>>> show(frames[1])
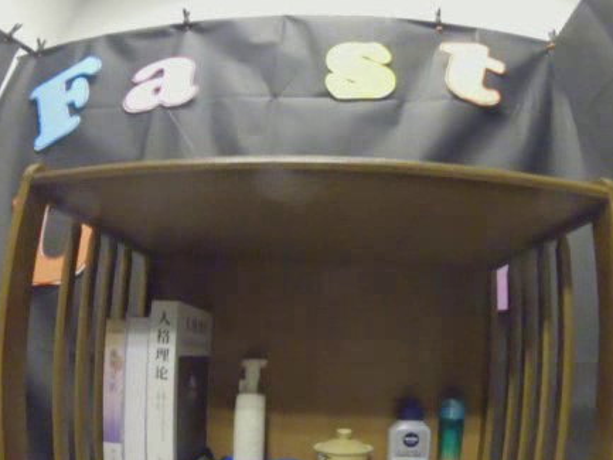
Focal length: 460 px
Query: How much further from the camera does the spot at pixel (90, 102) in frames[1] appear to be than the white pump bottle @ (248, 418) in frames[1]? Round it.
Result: About 24 in further away.
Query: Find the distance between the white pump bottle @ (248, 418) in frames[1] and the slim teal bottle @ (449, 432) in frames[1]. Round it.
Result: That's roughly 11 in.
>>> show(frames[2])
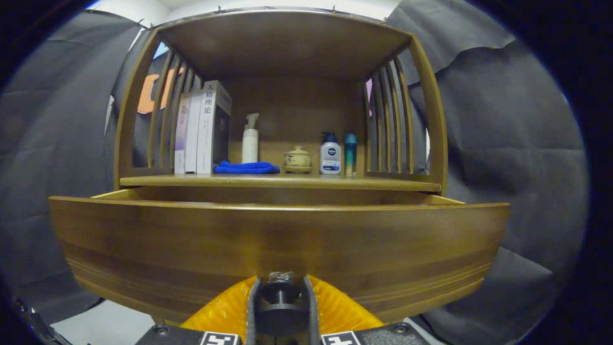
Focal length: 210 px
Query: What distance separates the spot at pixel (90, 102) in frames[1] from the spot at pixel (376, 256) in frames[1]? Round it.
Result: Roughly 40 in in a straight line.
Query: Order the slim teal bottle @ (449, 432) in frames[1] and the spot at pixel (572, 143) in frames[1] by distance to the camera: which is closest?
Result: The slim teal bottle @ (449, 432) in frames[1], by the look of it.
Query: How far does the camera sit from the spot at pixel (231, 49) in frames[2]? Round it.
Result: That's 17 in.
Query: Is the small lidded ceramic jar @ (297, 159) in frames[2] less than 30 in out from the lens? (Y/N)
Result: Y
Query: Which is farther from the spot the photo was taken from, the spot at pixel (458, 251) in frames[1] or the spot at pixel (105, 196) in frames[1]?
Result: Looks like the spot at pixel (458, 251) in frames[1].
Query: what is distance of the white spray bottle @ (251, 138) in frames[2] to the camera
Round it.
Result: The white spray bottle @ (251, 138) in frames[2] sits about 22 in away.
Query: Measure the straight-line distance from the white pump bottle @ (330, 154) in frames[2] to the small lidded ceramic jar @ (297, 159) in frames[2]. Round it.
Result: It comes to 4 in.
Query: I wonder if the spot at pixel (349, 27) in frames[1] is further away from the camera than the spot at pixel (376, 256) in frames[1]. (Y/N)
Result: Y
